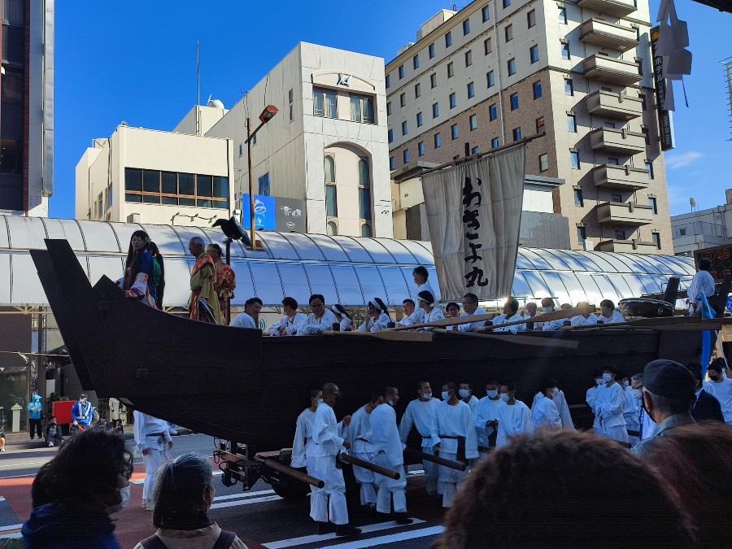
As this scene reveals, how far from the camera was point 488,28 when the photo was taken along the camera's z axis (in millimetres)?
42938

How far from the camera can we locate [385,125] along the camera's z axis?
34.8m

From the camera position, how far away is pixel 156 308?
7.15m

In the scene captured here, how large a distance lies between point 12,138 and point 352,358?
1914cm

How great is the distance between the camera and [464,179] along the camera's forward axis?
13.8 meters

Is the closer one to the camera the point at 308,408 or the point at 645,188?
the point at 308,408

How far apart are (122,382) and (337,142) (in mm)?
27895

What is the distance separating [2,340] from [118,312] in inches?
514

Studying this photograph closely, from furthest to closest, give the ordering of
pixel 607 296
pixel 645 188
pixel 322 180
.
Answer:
pixel 645 188 > pixel 322 180 > pixel 607 296

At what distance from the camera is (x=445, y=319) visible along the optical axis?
836 cm

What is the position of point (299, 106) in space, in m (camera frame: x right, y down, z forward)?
(-3.32, -8.40, 32.56)

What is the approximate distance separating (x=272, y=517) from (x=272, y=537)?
1027 mm

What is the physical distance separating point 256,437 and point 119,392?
64.5 inches

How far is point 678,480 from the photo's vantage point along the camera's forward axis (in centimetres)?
178

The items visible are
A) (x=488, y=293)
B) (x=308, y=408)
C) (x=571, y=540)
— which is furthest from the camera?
(x=488, y=293)

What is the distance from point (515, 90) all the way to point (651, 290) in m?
18.6

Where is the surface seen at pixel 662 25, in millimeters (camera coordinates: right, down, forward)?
(2901, -2436, 6355)

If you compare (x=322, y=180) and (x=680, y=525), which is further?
(x=322, y=180)

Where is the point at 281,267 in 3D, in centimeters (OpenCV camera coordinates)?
(-275, -24, 2100)

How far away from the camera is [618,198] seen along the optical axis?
41.3m

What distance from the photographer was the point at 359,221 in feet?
111

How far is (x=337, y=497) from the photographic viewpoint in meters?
7.03
